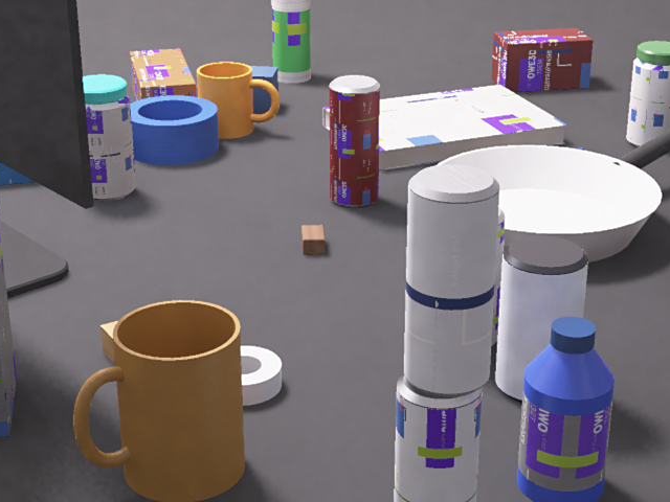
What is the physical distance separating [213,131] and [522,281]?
2.089 ft

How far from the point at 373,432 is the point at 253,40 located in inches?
43.63

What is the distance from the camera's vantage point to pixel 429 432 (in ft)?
2.630

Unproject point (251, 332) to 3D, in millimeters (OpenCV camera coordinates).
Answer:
(-73, 71, 1156)

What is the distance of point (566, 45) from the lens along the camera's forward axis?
175.9cm

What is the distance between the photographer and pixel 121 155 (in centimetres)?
140.8

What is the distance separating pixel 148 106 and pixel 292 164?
0.196 metres

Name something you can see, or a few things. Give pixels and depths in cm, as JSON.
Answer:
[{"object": "box", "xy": [160, 74], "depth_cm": 168.1}, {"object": "can", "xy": [450, 278], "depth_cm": 75.9}]

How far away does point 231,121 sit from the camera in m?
1.598

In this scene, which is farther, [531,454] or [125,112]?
[125,112]

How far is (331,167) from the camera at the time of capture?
1402 mm

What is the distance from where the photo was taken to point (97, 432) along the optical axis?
1.010m

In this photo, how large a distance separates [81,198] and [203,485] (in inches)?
9.87

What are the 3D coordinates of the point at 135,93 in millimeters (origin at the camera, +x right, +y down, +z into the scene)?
(-262, -207, 1738)

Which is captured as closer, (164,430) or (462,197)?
(462,197)

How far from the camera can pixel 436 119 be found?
62.88 inches

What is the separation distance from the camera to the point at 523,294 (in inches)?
39.53
